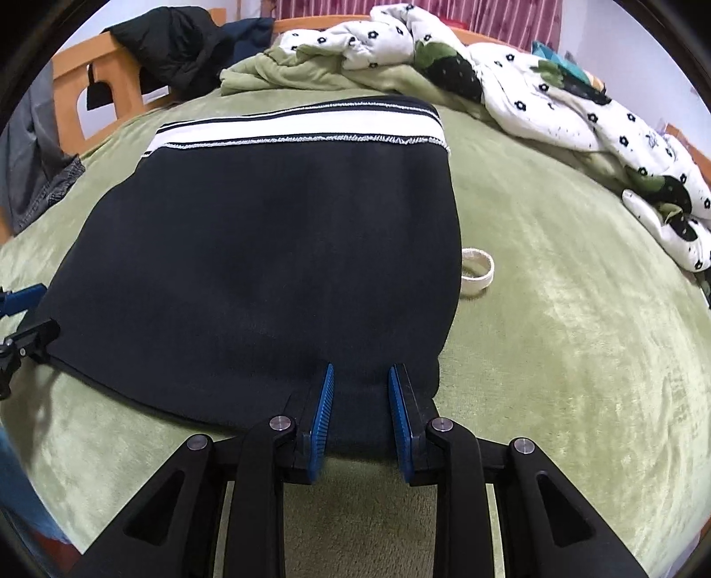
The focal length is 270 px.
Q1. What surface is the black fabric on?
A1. It is lying on a bed with a soft, light green cover.

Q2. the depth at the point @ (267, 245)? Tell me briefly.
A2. Around 0.133 metres.

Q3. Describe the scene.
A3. A piece of black fabric with a white striped band lies spread out on a bed, with a black gripper with blue pads at its lower edge and part of another gripper at the left. Behind it are a bunched-up floral blanket, dark clothes hung over a wooden bed frame, and a reddish-purple curtain.

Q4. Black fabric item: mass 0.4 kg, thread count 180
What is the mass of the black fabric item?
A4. The black fabric item has a mass of 0.4 kg.

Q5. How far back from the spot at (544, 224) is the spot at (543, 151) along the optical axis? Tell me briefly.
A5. The spot at (543, 151) is 0.190 metres farther back.

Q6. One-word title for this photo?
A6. Folding

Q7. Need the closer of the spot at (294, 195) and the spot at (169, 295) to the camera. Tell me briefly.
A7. Looks like the spot at (169, 295).

